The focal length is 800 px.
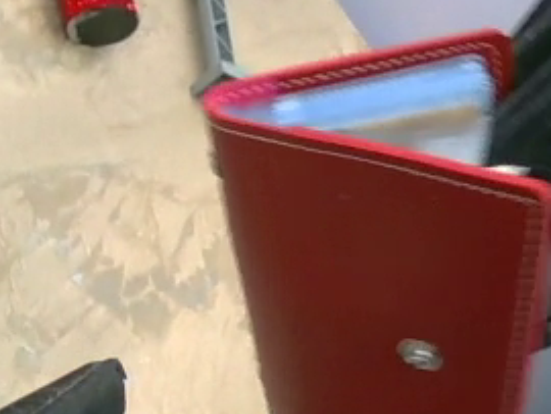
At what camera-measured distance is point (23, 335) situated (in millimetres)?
359

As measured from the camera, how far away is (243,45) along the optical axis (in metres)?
0.598

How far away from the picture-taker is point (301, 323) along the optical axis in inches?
7.40

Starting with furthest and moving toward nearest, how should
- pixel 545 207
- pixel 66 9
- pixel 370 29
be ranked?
pixel 370 29
pixel 66 9
pixel 545 207

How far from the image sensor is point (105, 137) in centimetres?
45.3

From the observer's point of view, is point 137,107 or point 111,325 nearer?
point 111,325

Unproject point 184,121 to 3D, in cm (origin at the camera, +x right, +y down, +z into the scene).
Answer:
(-5.4, -5.2, 50.8)

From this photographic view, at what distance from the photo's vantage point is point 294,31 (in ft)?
2.180

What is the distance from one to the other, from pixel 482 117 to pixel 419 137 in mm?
17

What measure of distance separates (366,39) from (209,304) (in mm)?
413

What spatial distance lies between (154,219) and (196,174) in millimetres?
53

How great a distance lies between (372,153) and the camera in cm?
15.6

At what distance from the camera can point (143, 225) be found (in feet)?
1.448

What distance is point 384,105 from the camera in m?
0.189

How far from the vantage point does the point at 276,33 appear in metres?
0.640

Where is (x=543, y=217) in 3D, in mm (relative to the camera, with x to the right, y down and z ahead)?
(49, 2, 141)

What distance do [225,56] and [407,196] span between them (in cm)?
40.2

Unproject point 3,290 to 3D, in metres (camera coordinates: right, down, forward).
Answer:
(-0.116, 0.037, 0.364)

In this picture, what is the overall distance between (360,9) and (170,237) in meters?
0.404

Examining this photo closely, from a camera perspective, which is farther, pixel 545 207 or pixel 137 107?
pixel 137 107

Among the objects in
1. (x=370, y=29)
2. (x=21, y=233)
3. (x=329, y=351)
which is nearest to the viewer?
(x=329, y=351)

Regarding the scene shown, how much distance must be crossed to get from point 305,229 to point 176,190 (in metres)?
0.306
